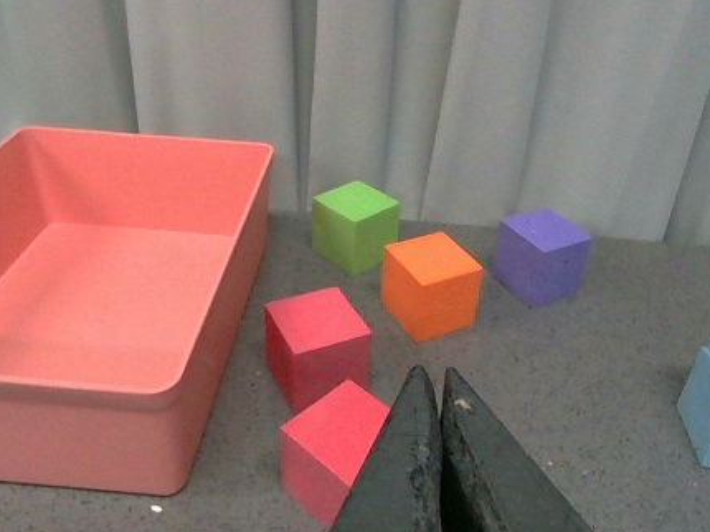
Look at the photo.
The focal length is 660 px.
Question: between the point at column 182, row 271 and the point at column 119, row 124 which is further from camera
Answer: point at column 119, row 124

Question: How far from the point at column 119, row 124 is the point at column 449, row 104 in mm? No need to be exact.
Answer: 356

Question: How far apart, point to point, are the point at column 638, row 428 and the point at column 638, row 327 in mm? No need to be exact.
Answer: 129

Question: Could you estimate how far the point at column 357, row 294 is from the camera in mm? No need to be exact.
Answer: 608

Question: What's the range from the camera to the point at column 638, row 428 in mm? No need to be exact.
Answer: 480

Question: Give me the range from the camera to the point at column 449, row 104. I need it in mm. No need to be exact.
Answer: 645

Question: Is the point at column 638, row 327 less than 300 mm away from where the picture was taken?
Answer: Nope.

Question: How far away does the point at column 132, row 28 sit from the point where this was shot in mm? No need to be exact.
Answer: 651

